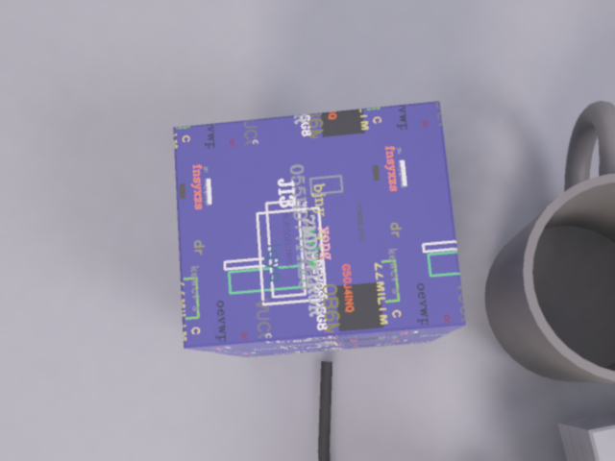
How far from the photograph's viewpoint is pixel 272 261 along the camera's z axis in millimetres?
221

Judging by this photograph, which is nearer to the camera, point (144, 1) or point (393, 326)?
point (393, 326)

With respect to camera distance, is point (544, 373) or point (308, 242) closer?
point (308, 242)

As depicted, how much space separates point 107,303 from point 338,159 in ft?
0.54

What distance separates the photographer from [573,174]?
1.031 ft

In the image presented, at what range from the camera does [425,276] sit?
217 mm

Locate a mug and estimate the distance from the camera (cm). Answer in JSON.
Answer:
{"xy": [564, 269], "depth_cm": 32.8}

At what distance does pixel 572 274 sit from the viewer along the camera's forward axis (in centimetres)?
32.7

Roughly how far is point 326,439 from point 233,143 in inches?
5.86

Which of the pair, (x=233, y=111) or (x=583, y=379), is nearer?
(x=583, y=379)

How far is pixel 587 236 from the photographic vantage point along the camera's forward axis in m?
0.33

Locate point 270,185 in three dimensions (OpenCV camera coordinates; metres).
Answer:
(-0.011, -0.013, 0.225)

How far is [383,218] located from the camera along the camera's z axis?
221 millimetres

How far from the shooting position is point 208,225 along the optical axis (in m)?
0.22

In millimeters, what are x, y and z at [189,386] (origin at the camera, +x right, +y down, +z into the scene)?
(-51, 68, 334)

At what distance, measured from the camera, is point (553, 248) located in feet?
1.08

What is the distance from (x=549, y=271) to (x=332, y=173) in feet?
0.48

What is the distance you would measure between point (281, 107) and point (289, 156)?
0.438 ft
